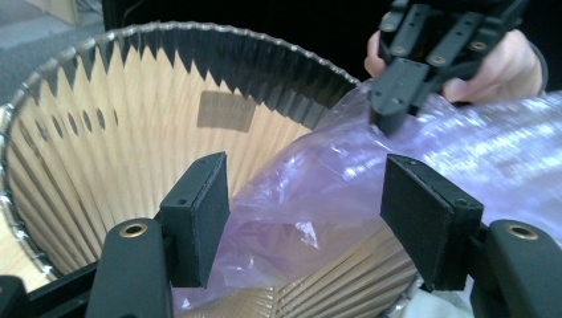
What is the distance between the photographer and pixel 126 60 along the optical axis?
0.585ft

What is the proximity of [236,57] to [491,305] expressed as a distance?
212 millimetres

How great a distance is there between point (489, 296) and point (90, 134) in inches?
7.91

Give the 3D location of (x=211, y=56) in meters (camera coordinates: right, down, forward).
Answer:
(-0.051, -0.077, 0.216)

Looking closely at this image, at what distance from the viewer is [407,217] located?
0.083 meters

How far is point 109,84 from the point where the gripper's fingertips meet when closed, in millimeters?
141

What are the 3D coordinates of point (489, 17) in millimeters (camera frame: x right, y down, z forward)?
(125, -84, 169)

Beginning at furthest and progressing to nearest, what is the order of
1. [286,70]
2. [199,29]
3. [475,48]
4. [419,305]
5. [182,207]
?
[419,305] > [286,70] > [199,29] > [475,48] > [182,207]

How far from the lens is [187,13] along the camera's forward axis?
1340 millimetres

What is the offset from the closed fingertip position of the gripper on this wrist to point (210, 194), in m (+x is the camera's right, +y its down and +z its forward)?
(-0.030, 0.003, -0.031)

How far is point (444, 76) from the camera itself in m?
0.166

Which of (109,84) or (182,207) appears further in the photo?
(109,84)

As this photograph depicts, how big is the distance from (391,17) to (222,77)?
13.1 cm

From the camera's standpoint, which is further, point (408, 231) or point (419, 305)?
point (419, 305)

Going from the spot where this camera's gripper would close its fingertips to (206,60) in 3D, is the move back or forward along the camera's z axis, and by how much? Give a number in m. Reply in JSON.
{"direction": "forward", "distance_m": 0.105}

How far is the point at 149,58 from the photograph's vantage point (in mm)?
191

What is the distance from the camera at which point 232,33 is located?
210 mm

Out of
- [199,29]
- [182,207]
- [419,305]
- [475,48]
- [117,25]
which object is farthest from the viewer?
[117,25]

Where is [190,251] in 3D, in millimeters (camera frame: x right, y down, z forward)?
(-22, 23, 71)

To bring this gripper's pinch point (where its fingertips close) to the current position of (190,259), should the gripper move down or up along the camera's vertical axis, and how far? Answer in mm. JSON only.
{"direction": "down", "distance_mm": 19}

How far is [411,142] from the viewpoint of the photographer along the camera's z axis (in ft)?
0.525

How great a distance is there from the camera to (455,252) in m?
0.070

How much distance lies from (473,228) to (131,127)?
0.210 m

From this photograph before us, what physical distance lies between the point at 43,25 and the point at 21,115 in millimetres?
2010

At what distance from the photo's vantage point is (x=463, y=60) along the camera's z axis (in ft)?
0.562

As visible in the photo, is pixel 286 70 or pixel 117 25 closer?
pixel 286 70

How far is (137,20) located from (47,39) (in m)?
0.503
